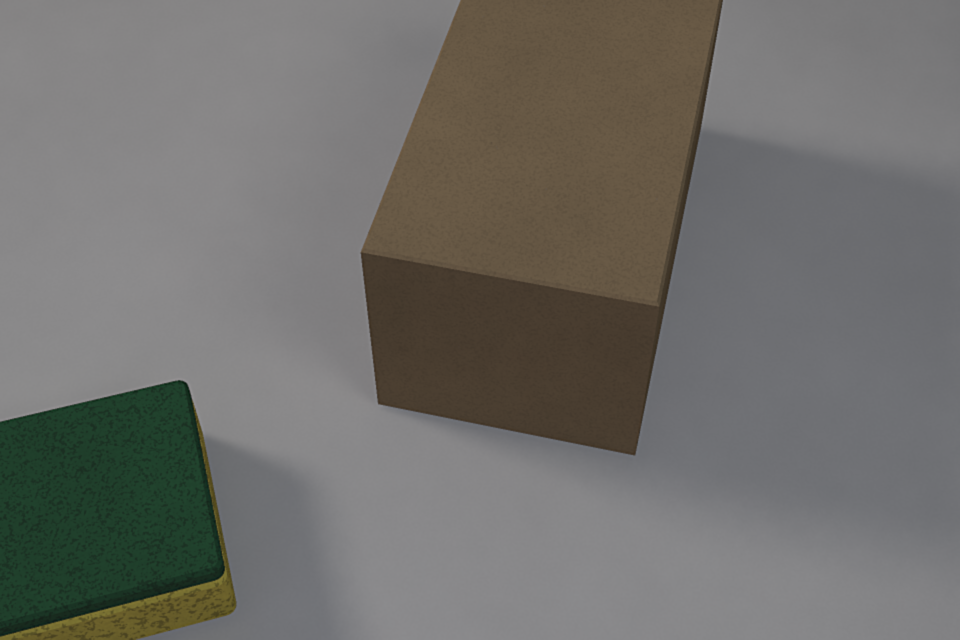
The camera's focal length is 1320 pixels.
Operator: Could you estimate how far the surface at [373, 198] is from the camera? Answer in inches.
Robot: The surface at [373, 198] sits about 17.0 inches away.
Operator: depth of the box seen at [540, 216]
Answer in inches.
Robot: The depth is 13.2 inches.
Operator: I'd like the distance from the camera to the surface at [541, 262]. Answer in inches.
Robot: The surface at [541, 262] sits about 12.8 inches away.
Operator: Please determine whether the surface at [364, 339] is closer to the camera than the surface at [714, 81]. Yes or no?
Robot: Yes.
